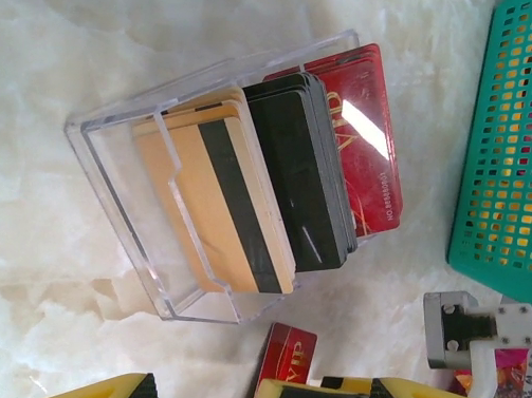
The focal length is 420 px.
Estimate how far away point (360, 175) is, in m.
0.206
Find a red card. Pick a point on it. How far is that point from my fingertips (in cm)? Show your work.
Where the fingertips would meet: pixel (264, 395), depth ≈ 9.4 cm
Red card: pixel (350, 74), depth ≈ 18.4 cm
Ahead = object depth - fingertip depth = 18.4 - 9.4 = 9.0 cm
Right of the fingertips ≈ 3.9 cm
Down from the fingertips ≈ -11.0 cm
Distance = √(ahead² + right² + down²) = √(9.0² + 3.9² + (-11.0)²) = 14.7 cm
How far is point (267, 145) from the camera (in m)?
0.175
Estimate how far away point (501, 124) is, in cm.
40.3
